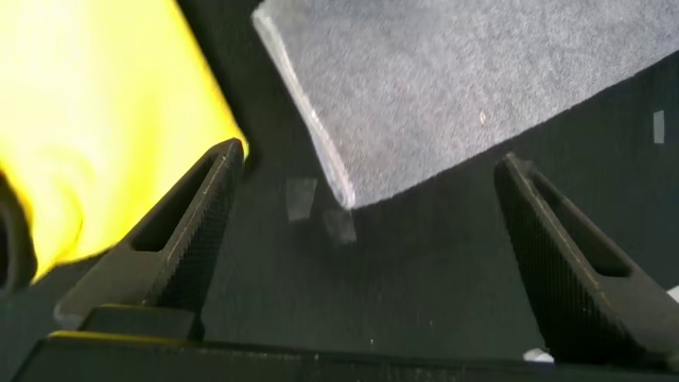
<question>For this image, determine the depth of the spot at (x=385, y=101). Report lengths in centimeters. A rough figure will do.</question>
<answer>23</answer>
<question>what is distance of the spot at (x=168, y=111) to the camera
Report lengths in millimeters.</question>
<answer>169</answer>
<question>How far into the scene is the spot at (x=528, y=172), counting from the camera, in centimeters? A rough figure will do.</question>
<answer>11</answer>
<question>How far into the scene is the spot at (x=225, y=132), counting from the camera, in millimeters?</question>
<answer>186</answer>
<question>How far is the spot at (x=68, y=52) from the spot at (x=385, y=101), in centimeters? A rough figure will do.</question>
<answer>17</answer>
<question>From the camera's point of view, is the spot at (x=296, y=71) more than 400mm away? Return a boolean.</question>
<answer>False</answer>
